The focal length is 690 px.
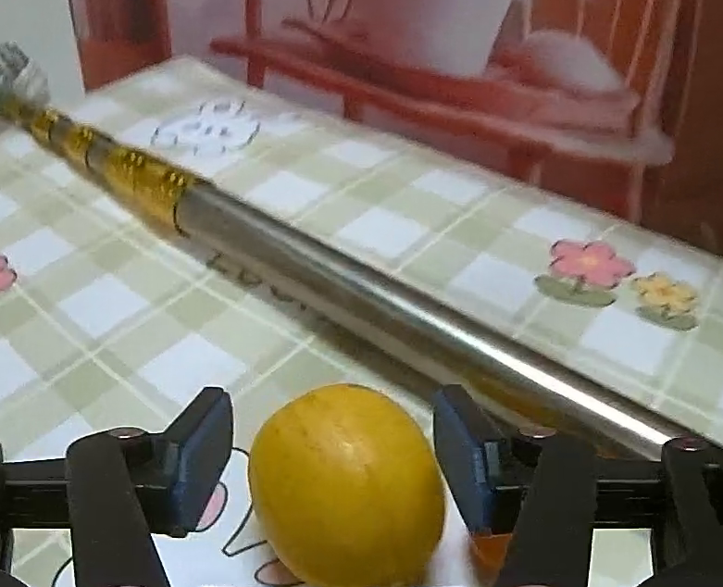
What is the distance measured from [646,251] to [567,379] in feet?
0.466

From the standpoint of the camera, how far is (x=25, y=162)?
0.415m

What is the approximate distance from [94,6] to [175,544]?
0.741m

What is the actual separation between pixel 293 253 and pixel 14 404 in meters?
0.134

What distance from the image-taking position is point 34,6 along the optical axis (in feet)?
3.712

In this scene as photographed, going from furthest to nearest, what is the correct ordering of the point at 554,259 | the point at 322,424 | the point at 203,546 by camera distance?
the point at 554,259, the point at 203,546, the point at 322,424

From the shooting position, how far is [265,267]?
0.980 ft

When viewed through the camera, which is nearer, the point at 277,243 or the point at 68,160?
the point at 277,243

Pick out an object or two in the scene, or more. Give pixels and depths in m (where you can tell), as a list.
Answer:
- yellow fruit [347, 495]: 0.172 m
- table [88, 324]: 0.292 m
- small orange fruit [491, 546]

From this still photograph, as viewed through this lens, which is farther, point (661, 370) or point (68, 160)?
point (68, 160)

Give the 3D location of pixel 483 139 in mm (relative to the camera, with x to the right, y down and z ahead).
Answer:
(106, -132, 581)

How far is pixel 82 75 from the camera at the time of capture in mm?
830

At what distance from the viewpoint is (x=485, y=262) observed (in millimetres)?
324

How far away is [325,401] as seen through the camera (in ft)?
0.620

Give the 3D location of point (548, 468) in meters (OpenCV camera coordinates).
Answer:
(0.025, 0.024, 0.088)

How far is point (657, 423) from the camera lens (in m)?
0.206

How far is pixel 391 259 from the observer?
32.6 cm

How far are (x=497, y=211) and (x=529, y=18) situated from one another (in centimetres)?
22.6
